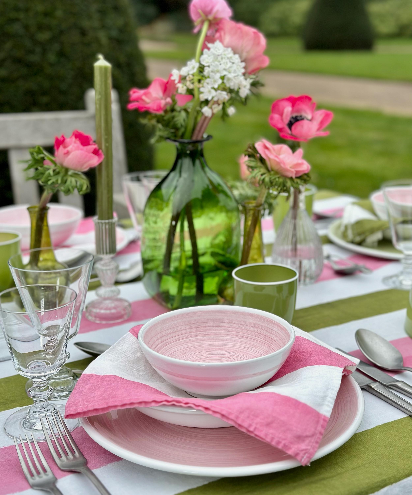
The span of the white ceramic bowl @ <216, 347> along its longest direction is 15.7 centimetres.
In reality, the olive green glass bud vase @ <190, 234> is 12.6 centimetres wide.
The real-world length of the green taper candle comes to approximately 21.2 centimetres.
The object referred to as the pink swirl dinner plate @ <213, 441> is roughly 24.2 centimetres long.
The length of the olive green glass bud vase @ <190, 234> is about 21.7 centimetres.
